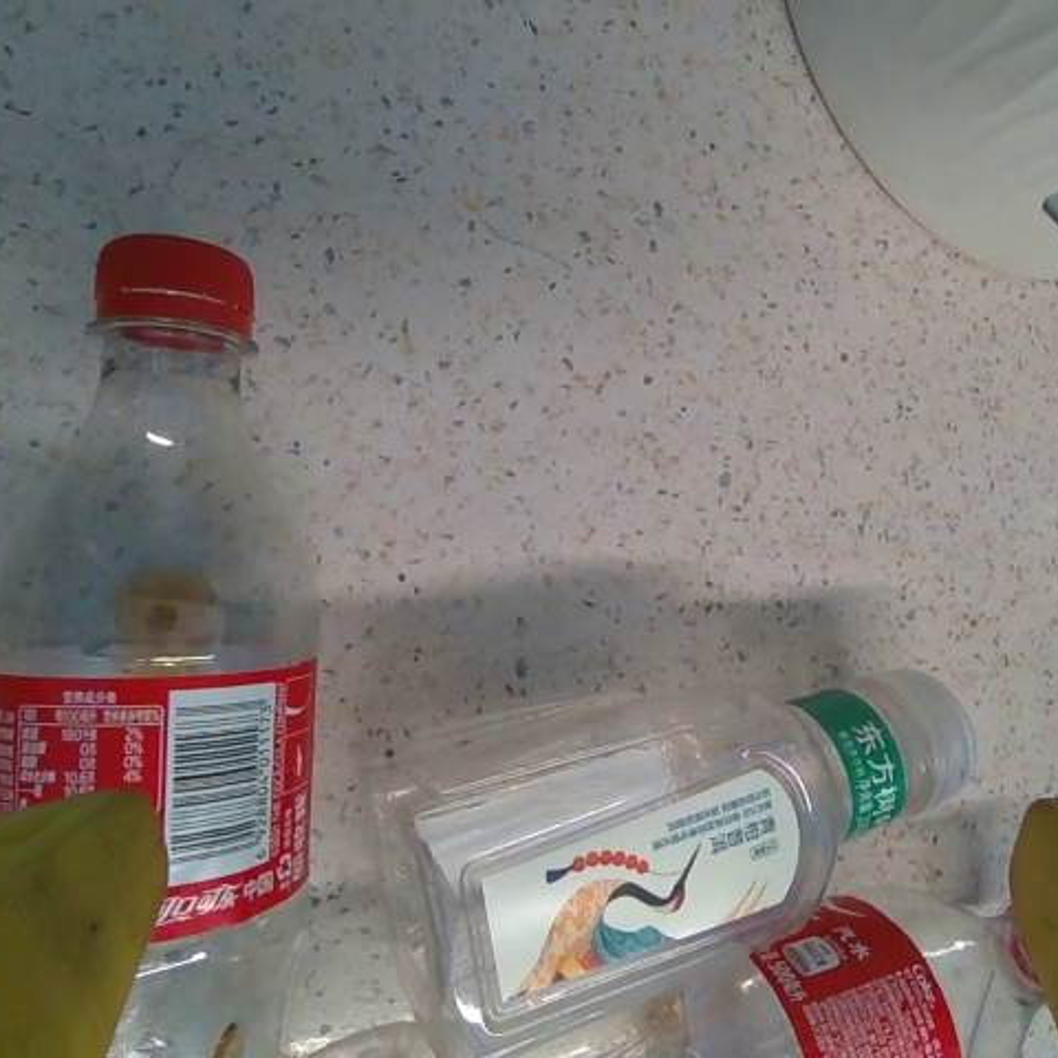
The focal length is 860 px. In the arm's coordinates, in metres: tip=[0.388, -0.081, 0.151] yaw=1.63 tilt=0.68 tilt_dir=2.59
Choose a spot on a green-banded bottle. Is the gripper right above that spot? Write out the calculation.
Green-banded bottle: pixel (684, 849)
Spot straight below the gripper: (361, 695)
Gap right in the image ≈ 0.059 m
Gap up in the image ≈ -0.030 m
Image right, in the arm's axes = (cos(yaw), sin(yaw)) = (cos(1.63), sin(1.63)) = (-0.059, 0.998)
Image up, in the arm's axes = (-sin(yaw), cos(yaw)) = (-0.998, -0.059)
Move = gap right × image right + gap up × image up = 0.059 × (-0.059, 0.998) + (-0.030) × (-0.998, -0.059) = (0.026, 0.061) m
New position = tip + move = (0.388, -0.081) + (0.026, 0.061) = (0.414, -0.020) m
Length of the move = √(0.026² + 0.061²) = 0.066 m
Lined up (within 0.02 m)? 0.066 ≥ 0.02, so no
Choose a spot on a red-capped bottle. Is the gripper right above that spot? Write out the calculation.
Red-capped bottle: pixel (144, 640)
Spot straight below the gripper: (361, 695)
Gap right in the image ≈ -0.048 m
Gap up in the image ≈ 0.018 m
Image right, in the arm's axes = (cos(yaw), sin(yaw)) = (cos(1.63), sin(1.63)) = (-0.059, 0.998)
Image up, in the arm's axes = (-sin(yaw), cos(yaw)) = (-0.998, -0.059)
Move = gap right × image right + gap up × image up = -0.048 × (-0.059, 0.998) + 0.018 × (-0.998, -0.059) = (-0.015, -0.049) m
New position = tip + move = (0.388, -0.081) + (-0.015, -0.049) = (0.373, -0.130) m
Length of the move = √((-0.015)² + (-0.049)²) = 0.051 m
Lined up (within 0.02 m)? 0.051 ≥ 0.02, so no
